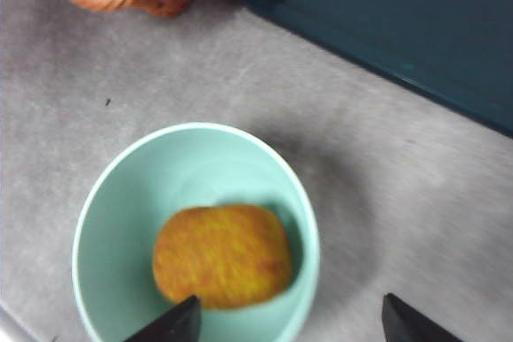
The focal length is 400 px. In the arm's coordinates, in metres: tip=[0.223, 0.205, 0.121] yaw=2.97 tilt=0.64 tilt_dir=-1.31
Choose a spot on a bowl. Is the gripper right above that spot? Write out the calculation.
Bowl: at (188, 164)
Spot straight below the gripper: (344, 302)
Offset right in the image ≈ -0.075 m
Offset up in the image ≈ 0.072 m
Image right, in the arm's axes = (cos(yaw), sin(yaw)) = (cos(2.97), sin(2.97)) = (-0.985, 0.171)
Image up, in the arm's axes = (-sin(yaw), cos(yaw)) = (-0.171, -0.985)
Move = offset right × image right + offset up × image up = -0.075 × (-0.985, 0.171) + 0.072 × (-0.171, -0.985) = (0.062, -0.084) m
Target = tip + move = (0.223, 0.205) + (0.062, -0.084) = (0.285, 0.121) m
Distance to move = √(0.062² + (-0.084)²) = 0.104 m
Lined up (within 0.02 m)? 0.104 ≥ 0.02, so no
